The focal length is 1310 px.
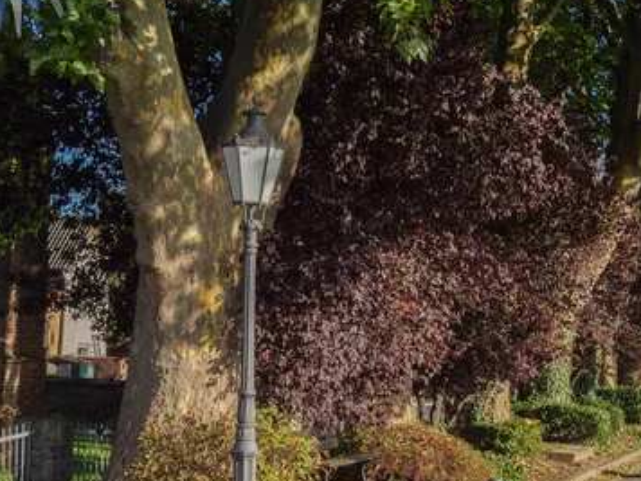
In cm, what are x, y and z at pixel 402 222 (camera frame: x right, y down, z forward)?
(89, -20, 1431)

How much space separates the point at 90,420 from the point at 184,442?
16.8 feet

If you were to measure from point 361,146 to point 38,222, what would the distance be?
15.0ft

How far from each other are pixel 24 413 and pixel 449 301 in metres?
12.1

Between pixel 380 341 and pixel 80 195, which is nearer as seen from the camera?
pixel 380 341

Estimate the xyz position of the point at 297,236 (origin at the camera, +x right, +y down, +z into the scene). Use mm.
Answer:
(-234, -37, 13589)

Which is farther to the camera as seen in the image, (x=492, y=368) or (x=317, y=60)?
(x=492, y=368)

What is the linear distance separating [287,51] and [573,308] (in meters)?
7.85

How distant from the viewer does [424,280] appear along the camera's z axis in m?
14.5

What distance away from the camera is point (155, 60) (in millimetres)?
11003

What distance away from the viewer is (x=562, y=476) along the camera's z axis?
21.0 meters

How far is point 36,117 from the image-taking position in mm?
15528

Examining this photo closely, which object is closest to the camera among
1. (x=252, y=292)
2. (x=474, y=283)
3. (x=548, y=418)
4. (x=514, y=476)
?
(x=252, y=292)

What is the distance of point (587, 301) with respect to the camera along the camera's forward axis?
19.7 m

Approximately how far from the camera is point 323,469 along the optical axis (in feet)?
48.0

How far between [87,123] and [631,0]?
12552 mm

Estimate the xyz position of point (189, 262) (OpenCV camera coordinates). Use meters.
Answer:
(-1.16, 0.19, 11.60)

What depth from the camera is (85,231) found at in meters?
17.5

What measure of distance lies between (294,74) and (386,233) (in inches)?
102

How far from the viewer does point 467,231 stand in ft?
49.1

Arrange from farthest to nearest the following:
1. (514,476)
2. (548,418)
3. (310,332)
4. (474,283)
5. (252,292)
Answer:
(548,418) > (514,476) > (474,283) > (310,332) > (252,292)

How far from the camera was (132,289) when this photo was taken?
1565cm

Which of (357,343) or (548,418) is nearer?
(357,343)
